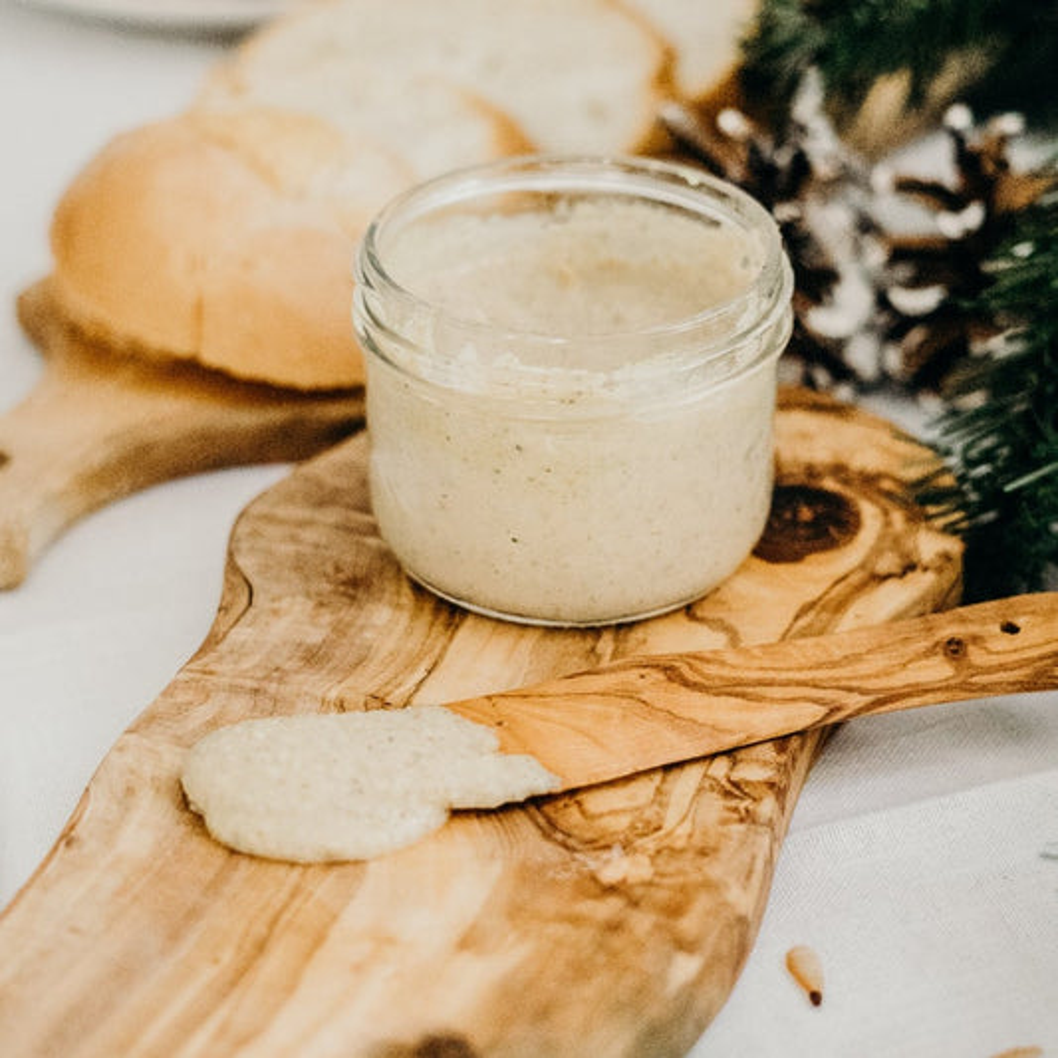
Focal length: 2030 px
The range from the camera to the jar rim is 42.5 centimetres.
The range from the camera to the glass jar is 36.0 centimetres.
The breadth of the glass jar is about 8.7 centimetres.
